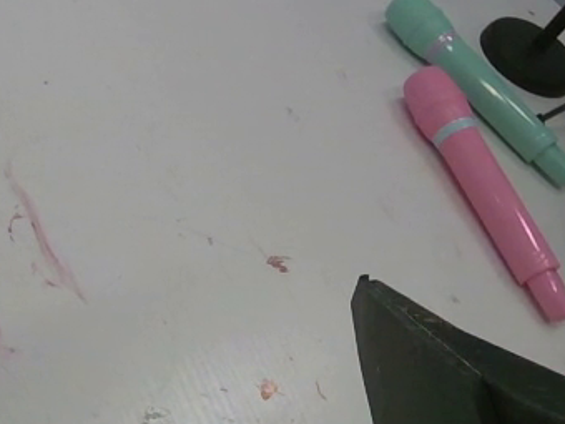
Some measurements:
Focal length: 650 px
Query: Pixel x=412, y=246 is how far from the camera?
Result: ~514 mm
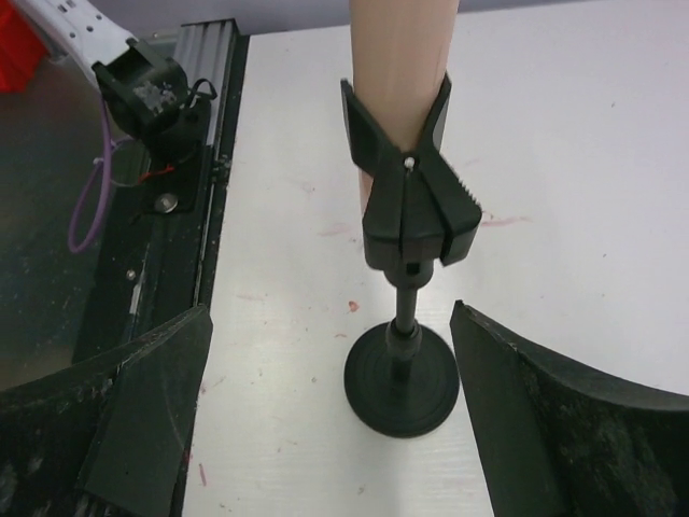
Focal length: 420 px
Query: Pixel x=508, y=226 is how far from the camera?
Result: ~476 mm
